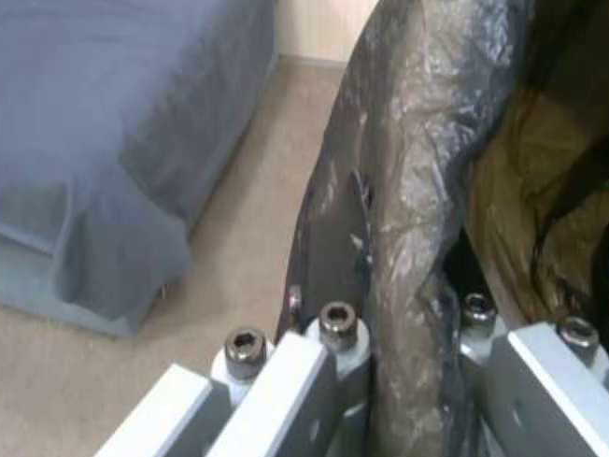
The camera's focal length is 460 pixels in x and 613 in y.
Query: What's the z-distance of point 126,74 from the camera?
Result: 64.6 centimetres.
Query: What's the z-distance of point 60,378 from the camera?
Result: 70.9 centimetres.
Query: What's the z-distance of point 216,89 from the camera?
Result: 77.7 centimetres.
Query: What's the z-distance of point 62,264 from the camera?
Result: 55.8 centimetres.
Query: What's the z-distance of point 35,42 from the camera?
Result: 71.4 centimetres.
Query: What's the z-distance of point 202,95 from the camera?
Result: 73.7 centimetres.
